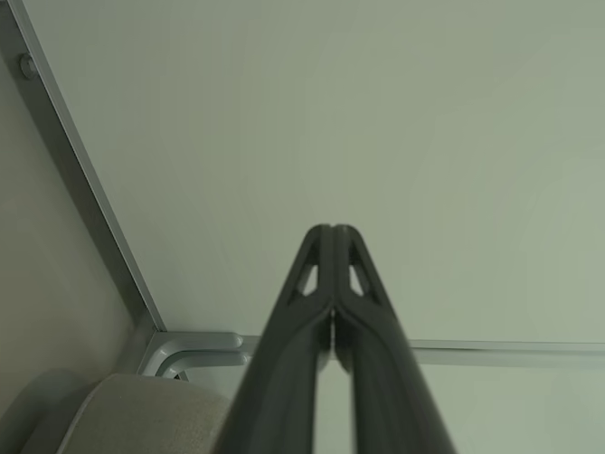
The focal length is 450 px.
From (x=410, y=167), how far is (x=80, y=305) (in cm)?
59.4

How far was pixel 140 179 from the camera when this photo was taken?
0.683 metres

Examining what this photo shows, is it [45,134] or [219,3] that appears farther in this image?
[45,134]

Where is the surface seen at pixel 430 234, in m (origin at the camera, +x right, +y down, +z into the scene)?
(0.200, 0.012, 0.680)

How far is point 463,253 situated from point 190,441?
1.577ft

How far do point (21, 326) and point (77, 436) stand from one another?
17.4 cm

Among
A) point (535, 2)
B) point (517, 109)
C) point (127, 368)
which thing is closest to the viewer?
point (535, 2)

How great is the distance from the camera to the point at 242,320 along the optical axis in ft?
2.826

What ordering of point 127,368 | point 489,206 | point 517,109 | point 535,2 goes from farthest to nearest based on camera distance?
point 127,368, point 489,206, point 517,109, point 535,2

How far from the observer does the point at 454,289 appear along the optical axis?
0.743 meters

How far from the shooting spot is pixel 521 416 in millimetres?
898

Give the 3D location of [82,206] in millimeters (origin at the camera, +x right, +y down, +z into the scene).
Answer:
(-378, -36, 775)

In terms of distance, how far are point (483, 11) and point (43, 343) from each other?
0.757m

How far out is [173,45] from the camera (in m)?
0.551

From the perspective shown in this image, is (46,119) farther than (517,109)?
Yes

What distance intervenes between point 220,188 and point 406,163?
0.279 metres

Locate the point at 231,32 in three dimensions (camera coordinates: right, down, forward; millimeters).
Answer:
(-84, -237, 532)

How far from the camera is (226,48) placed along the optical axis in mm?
544

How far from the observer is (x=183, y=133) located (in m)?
0.626

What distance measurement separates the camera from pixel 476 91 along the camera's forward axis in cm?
53.3

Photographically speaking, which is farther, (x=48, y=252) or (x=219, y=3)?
(x=48, y=252)

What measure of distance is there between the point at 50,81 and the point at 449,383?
2.790 feet

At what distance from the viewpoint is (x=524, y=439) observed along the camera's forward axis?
94.9 cm
